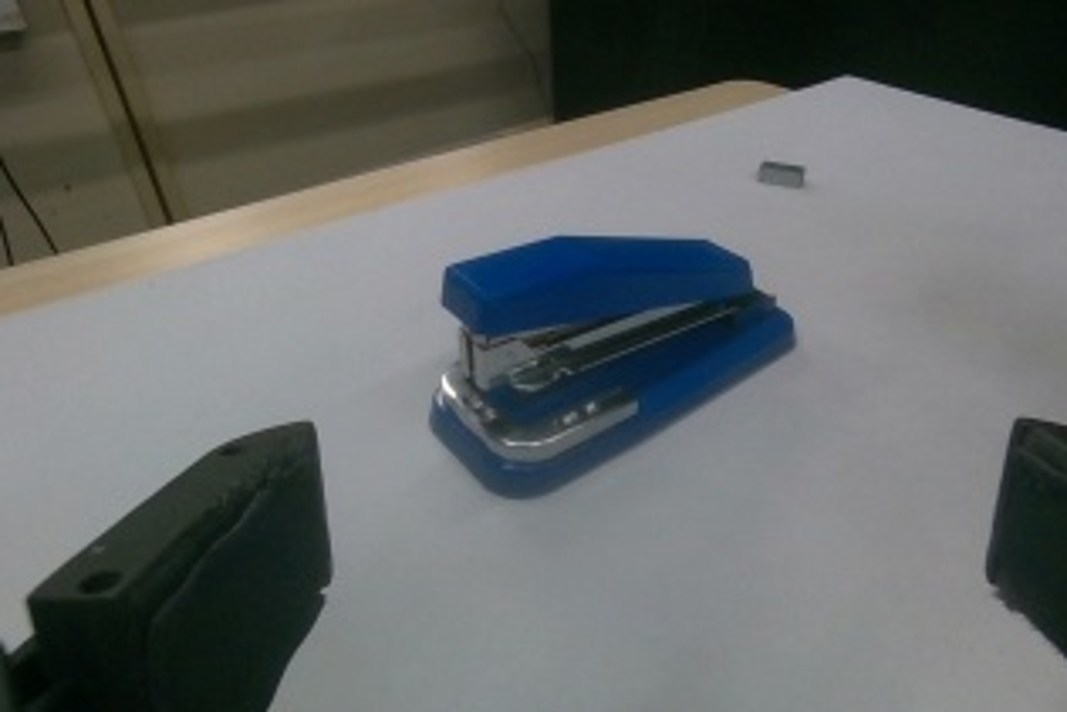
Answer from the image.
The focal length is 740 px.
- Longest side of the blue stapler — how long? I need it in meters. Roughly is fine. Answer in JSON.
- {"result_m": 0.12}
